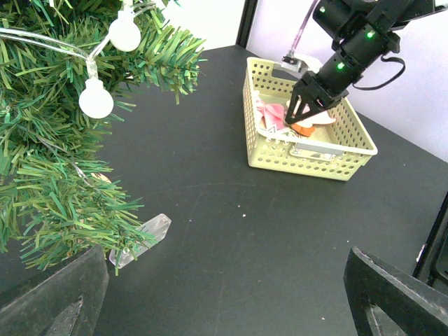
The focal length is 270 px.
[request] A hand sweeping in sideways from the left side of the frame would come level with which one first, the pink felt bow near (273, 112) or the round white bulb near (95, 99)?
[reply] the round white bulb
[request] Were the wrist camera rolled upside down about its lens axis, would the round white bulb near (95, 99) show up to the right or left of the pink felt bow near (273, 112)?
[reply] right
